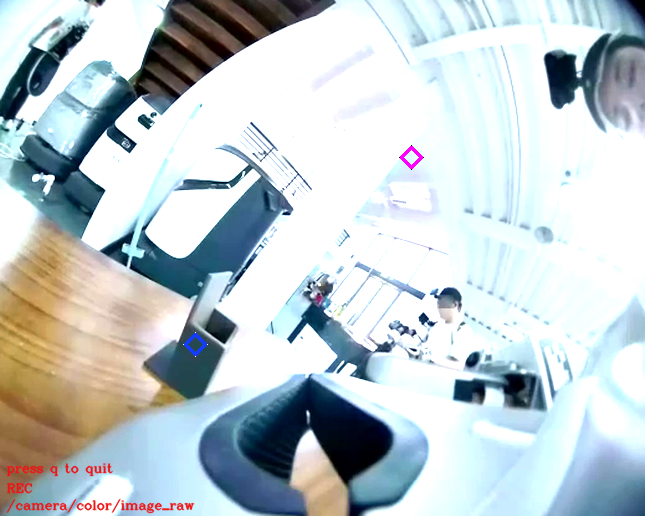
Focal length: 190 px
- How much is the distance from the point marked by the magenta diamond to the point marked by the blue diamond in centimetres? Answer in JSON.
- {"estimate_cm": 578}
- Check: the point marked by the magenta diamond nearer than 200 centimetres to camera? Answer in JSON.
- {"estimate": false}
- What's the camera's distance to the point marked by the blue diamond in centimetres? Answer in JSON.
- {"estimate_cm": 17}
